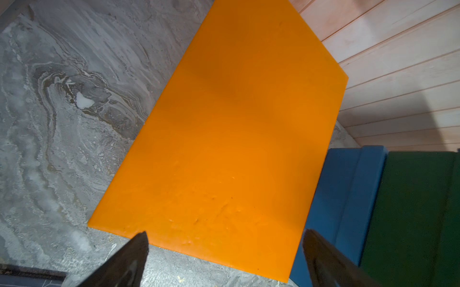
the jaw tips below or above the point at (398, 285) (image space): above
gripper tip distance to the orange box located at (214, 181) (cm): 8.3
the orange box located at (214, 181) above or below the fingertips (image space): above
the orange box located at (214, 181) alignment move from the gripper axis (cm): left: 1.2; down: 2.3
